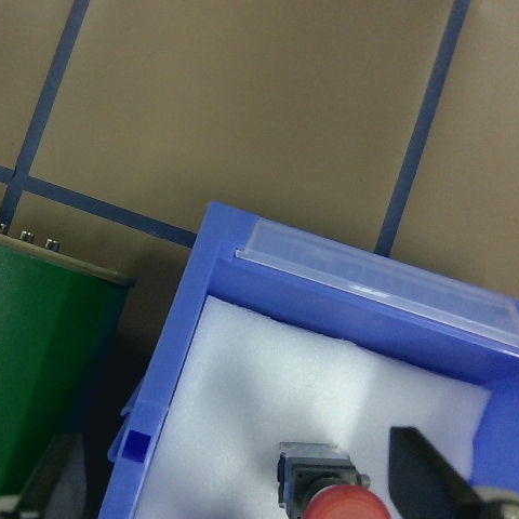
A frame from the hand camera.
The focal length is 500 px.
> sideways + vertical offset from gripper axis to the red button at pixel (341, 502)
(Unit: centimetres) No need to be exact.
Right: 5 centimetres, down: 5 centimetres.
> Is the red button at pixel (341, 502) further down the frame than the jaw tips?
Yes.
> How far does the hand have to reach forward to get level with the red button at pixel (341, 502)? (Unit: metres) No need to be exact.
0.05 metres.
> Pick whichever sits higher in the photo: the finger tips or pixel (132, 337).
Pixel (132, 337).
